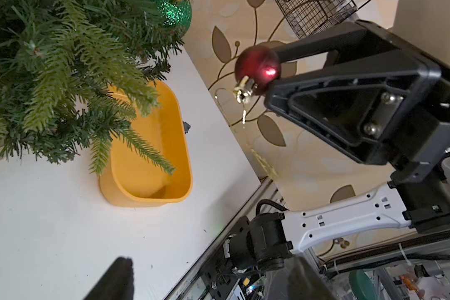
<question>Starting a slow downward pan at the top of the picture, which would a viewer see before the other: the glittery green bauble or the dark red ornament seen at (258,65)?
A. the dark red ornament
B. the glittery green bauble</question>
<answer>B</answer>
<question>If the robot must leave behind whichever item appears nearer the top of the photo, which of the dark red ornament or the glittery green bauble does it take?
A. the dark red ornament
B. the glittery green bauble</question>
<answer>A</answer>
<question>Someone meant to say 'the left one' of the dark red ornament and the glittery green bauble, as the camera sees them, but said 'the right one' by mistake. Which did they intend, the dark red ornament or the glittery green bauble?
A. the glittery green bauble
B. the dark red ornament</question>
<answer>A</answer>
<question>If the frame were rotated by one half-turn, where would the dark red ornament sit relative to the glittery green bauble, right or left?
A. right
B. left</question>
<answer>B</answer>
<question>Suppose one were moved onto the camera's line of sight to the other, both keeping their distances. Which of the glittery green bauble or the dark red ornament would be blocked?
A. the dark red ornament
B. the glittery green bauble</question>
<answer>B</answer>
